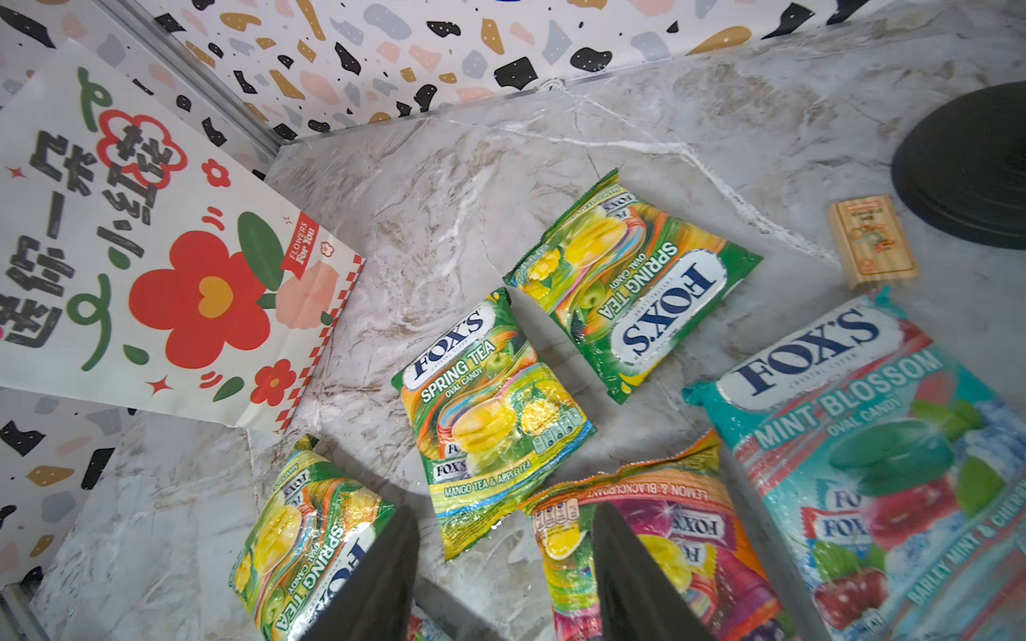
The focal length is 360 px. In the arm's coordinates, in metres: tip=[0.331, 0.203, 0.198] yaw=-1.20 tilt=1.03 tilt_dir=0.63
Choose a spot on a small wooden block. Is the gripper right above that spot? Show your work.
Small wooden block: at (871, 244)
Spot straight below the gripper: (609, 527)
Gap right in the image ≈ 0.191 m
Gap up in the image ≈ 0.147 m
Image right, in the arm's axes = (cos(yaw), sin(yaw)) = (cos(-1.20), sin(-1.20)) = (0.362, -0.932)
Image up, in the arm's axes = (-sin(yaw), cos(yaw)) = (0.932, 0.362)
Move = gap right * image right + gap up * image up = 0.191 * (0.362, -0.932) + 0.147 * (0.932, 0.362) = (0.206, -0.125) m
Goal = tip + move = (0.331, 0.203) + (0.206, -0.125) = (0.537, 0.078) m
Distance to move = sqrt(0.206^2 + (-0.125)^2) = 0.241 m
Lined up (within 0.02 m)? 0.241 >= 0.02, so no
